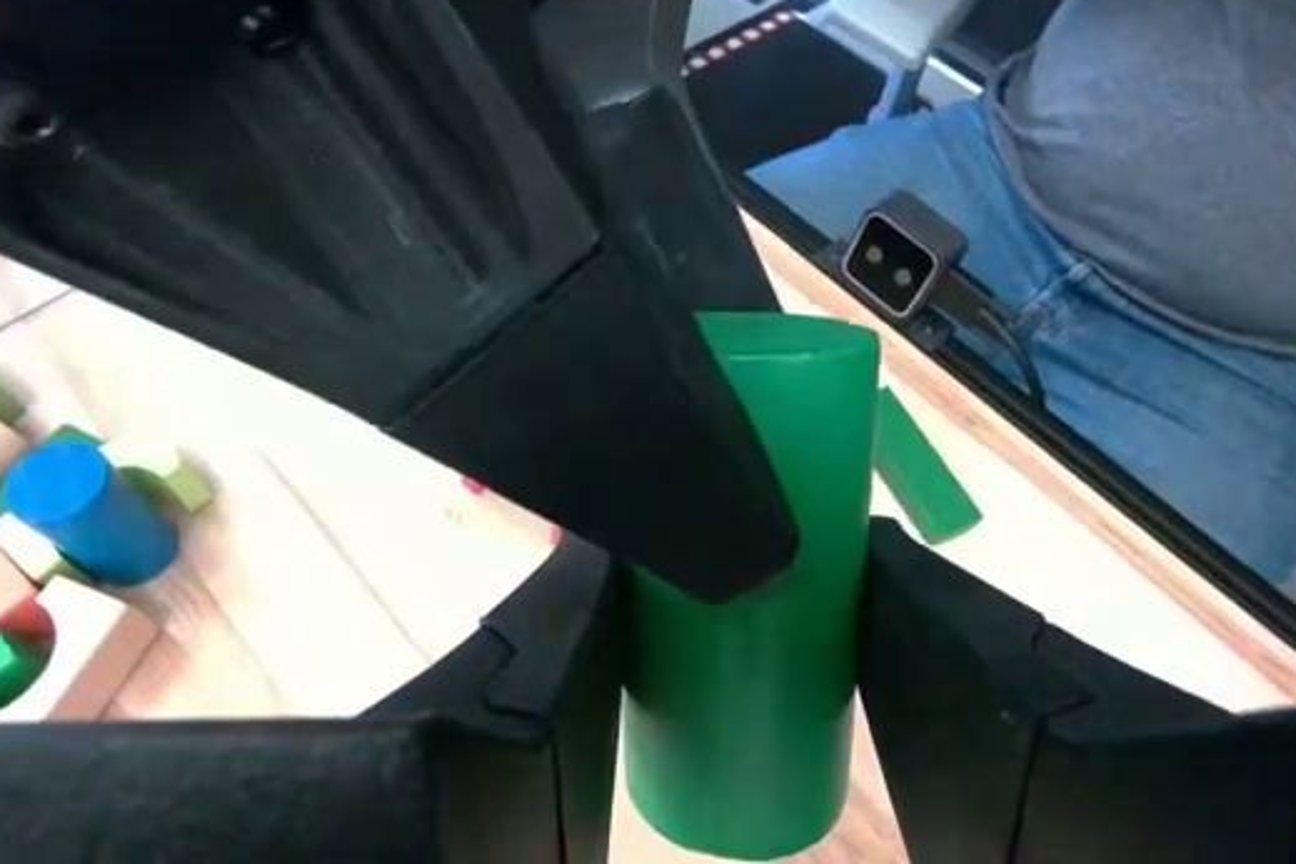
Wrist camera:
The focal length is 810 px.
Is the blue bar block at pixel x=68, y=498 at a larger or smaller distance from the camera than the green cylinder? Say farther or closer.
Farther.
Does the blue bar block at pixel x=68, y=498 measure wider than 2 centimeters?
Yep.
In the picture, is the blue bar block at pixel x=68, y=498 further left or further right than the green cylinder?
Left.
